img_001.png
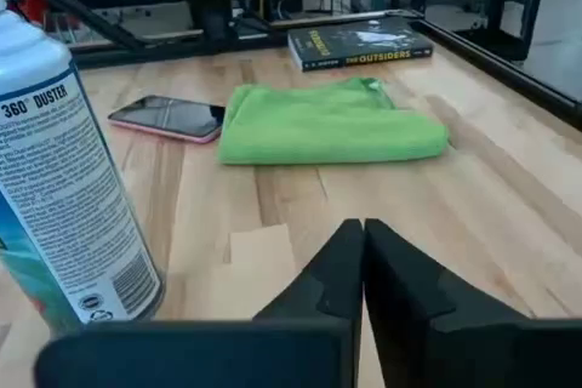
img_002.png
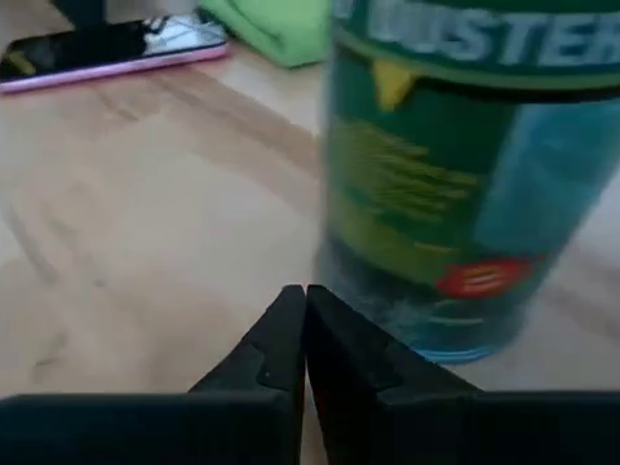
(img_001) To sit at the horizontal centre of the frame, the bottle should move right.
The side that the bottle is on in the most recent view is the right.
